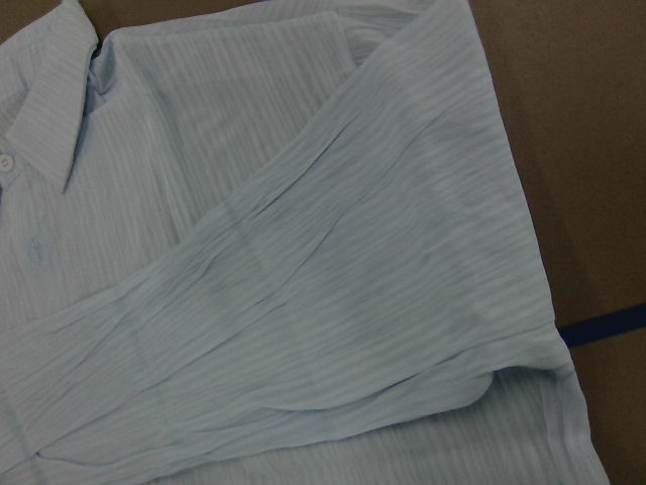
Q: How far is it from pixel (x=544, y=143) over to pixel (x=208, y=291)?
1) 0.096 m 2) 0.192 m 3) 0.024 m 4) 0.048 m
A: 2
Q: How far is it from pixel (x=110, y=142) over to pixel (x=461, y=444)?
1) 0.083 m 2) 0.267 m 3) 0.122 m 4) 0.181 m
A: 2
Q: How far is it from pixel (x=461, y=96) over to pixel (x=470, y=458)?
1) 0.045 m 2) 0.110 m 3) 0.071 m 4) 0.171 m
A: 4
